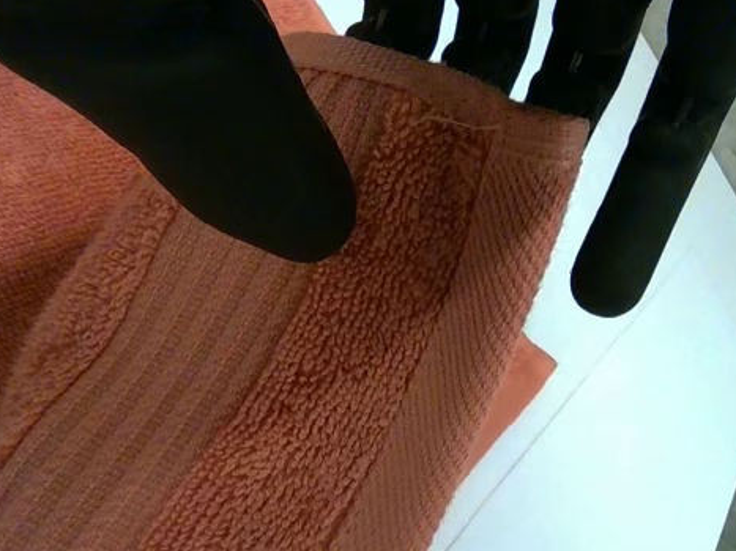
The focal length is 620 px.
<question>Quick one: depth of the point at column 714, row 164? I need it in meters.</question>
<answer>0.572m</answer>
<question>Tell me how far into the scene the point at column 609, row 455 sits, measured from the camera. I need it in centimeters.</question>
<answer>29.7cm</answer>
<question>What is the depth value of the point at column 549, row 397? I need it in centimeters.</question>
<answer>28.7cm</answer>
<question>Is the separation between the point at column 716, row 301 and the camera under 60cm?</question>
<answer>yes</answer>
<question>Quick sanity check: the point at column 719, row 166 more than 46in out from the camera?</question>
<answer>no</answer>
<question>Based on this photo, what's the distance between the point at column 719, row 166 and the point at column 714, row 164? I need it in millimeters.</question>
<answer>15mm</answer>
